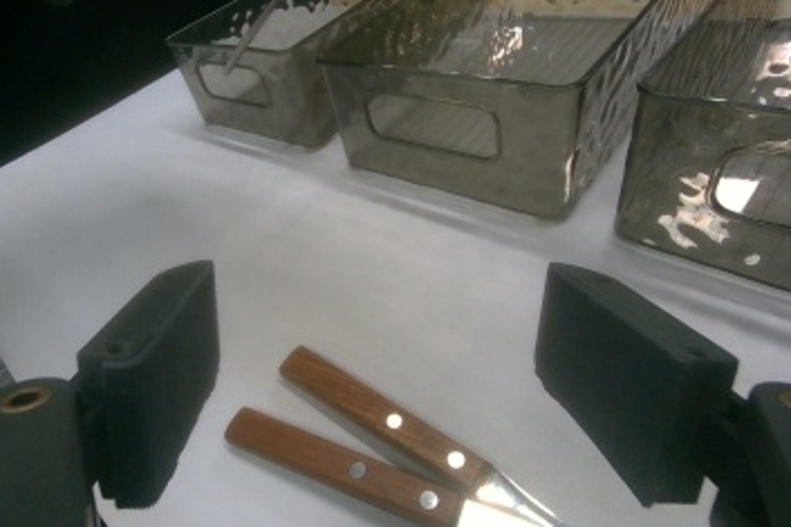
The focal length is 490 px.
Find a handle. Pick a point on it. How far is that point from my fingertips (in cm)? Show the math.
Where the fingertips would meet: pixel (371, 286), depth ~ 11.2 cm
Handle: pixel (408, 496), depth ~ 16.2 cm
Forward = object depth - fingertip depth = 16.2 - 11.2 = 5.0 cm
Right of the fingertips ~ 1.6 cm
Down from the fingertips ~ 7.3 cm
Total distance = sqrt(forward**2 + right**2 + down**2) = sqrt(5.0**2 + 1.6**2 + 7.3**2) = 9.0 cm
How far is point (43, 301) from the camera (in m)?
0.313
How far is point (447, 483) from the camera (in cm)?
16.6
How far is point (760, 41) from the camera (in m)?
0.320
